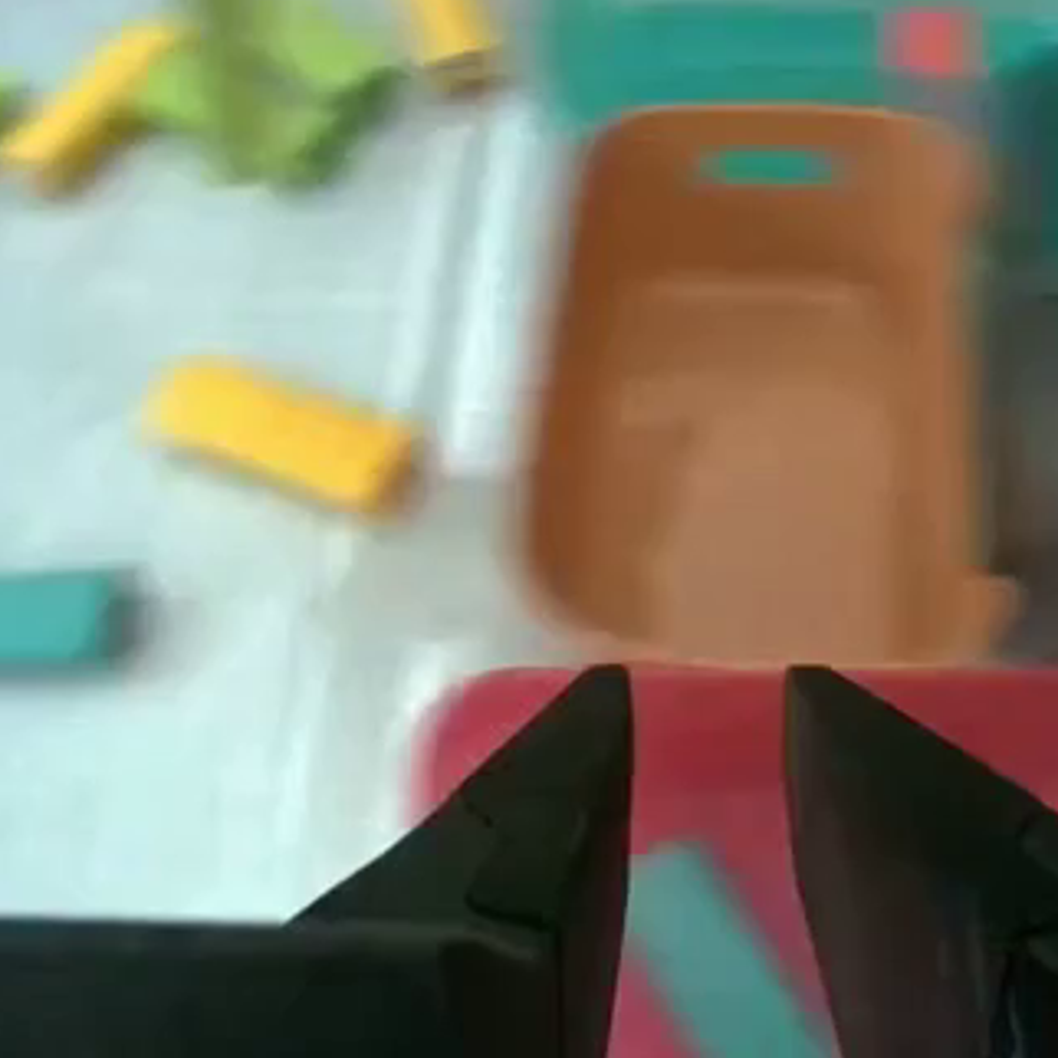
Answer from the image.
Considering only the image's vertical axis, the way the orange tray at <754, 464> lies from the teal block at <747, 1030> is up.
Carrying the yellow block at <330, 448> to the teal block at <747, 1030> means a horizontal move to the right in the frame.
If the orange tray at <754, 464> were picked up and set down at the yellow block at <330, 448>, it would have traveled across the image to the left.
Vertical direction in the photo, the teal block at <747, 1030> to the yellow block at <330, 448>: up.
